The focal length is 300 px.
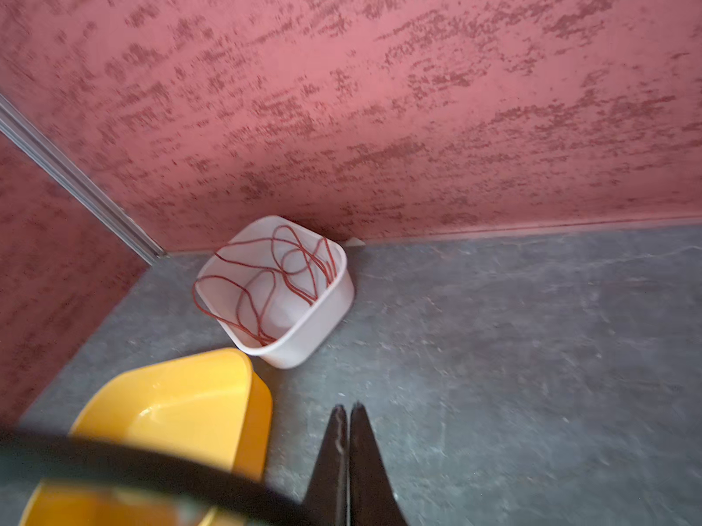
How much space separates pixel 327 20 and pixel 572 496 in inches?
16.44

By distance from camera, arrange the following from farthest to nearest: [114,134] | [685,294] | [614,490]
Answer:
[114,134] > [685,294] > [614,490]

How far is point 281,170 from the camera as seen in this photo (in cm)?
43.8

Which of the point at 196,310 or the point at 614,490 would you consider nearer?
the point at 614,490

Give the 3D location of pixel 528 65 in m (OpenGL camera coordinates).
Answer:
(0.159, 0.166, -0.265)

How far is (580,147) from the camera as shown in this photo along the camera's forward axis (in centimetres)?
30.3

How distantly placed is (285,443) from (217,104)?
1.294 feet

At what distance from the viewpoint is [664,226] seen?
1.020 ft

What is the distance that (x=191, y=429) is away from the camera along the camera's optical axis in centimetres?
35.7

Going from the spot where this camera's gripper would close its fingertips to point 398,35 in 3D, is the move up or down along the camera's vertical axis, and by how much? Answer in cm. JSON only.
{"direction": "up", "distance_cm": 24.8}

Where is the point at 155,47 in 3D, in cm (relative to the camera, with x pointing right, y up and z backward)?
(-23.8, 24.6, -34.8)

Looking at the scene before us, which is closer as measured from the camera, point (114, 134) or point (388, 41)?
point (388, 41)

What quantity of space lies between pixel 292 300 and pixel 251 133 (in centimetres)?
22.7

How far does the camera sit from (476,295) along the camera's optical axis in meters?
0.339

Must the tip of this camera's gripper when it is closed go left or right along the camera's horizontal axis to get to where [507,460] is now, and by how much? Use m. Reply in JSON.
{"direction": "right", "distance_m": 0.126}

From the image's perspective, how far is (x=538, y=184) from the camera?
1.131 feet

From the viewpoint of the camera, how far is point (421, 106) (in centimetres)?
31.6

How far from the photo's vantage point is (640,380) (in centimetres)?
24.1

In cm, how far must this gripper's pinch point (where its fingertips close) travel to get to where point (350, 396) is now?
23.6

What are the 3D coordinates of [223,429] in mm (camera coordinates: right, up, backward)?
(-146, -178, -339)

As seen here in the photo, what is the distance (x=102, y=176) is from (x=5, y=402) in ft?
1.405

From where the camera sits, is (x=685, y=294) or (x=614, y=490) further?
(x=685, y=294)

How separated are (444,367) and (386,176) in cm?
23.0

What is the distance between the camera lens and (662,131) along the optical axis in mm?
275

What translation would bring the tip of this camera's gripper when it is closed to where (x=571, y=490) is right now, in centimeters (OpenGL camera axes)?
(15.8, -10.2, -12.1)

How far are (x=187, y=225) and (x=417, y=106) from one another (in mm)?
543

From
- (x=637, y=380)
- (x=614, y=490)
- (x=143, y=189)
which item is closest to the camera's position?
(x=614, y=490)
